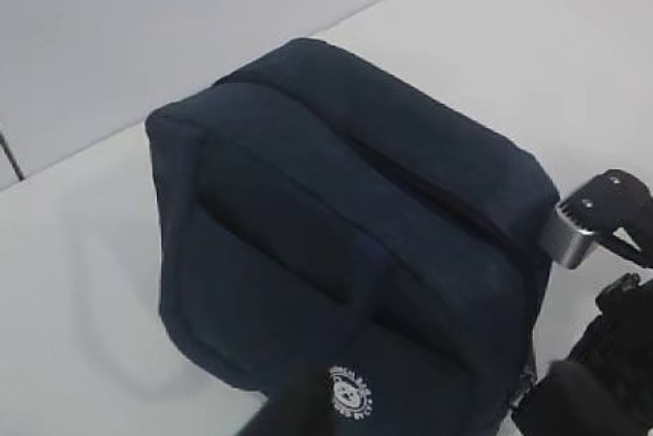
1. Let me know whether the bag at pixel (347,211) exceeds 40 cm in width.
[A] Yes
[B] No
[B]
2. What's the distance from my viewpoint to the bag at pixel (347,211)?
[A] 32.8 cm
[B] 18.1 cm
[A]
